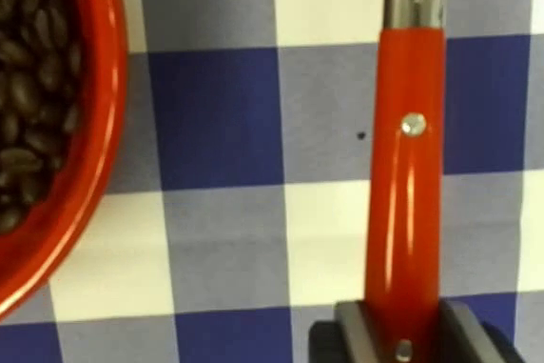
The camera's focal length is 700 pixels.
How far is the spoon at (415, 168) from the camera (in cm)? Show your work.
True size ≈ 1.6 cm
Endpoints: (371, 167), (442, 169)
Size in the image = √((442 − 371)² + (169 − 167)²) = 71 px
Distance from the camera = focal length × true size / size in the image = 700 × 1.6 / 71 = 15.8 cm
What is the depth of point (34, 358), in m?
0.244
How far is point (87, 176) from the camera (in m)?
0.173
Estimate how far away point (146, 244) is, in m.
0.234
